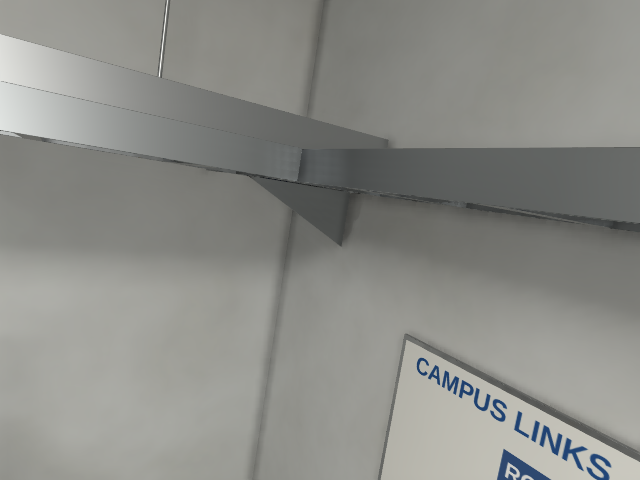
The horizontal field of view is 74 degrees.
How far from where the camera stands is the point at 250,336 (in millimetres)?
1397

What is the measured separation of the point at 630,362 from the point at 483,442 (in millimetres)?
290

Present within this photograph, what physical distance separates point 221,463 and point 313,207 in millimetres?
959

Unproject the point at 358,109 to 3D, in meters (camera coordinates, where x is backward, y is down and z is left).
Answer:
(-1.138, -0.353, -0.104)

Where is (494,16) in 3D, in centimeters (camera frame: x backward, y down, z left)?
(-80.4, -42.7, -33.3)

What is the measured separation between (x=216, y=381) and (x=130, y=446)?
0.973 ft

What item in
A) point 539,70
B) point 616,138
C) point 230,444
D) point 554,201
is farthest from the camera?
point 230,444

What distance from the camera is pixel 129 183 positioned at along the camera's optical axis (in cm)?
111.8

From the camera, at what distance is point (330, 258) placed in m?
1.197

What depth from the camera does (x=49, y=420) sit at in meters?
1.115

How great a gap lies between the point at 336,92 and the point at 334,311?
633 mm

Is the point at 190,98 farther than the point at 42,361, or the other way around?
the point at 42,361

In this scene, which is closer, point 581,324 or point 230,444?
point 581,324

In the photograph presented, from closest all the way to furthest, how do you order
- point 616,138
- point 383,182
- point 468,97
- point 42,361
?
point 383,182 < point 616,138 < point 468,97 < point 42,361

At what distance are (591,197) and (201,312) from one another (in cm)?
113.5

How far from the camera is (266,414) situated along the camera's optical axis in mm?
1449

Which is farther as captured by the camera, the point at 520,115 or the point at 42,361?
the point at 42,361

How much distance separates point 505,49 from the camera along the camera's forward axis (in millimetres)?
779

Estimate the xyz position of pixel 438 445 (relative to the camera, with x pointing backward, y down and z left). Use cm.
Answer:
(-83.2, 40.6, -23.4)

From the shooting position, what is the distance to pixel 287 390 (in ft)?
4.408

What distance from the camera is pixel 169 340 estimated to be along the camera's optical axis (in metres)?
1.252

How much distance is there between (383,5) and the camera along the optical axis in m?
1.081

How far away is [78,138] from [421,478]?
0.873m
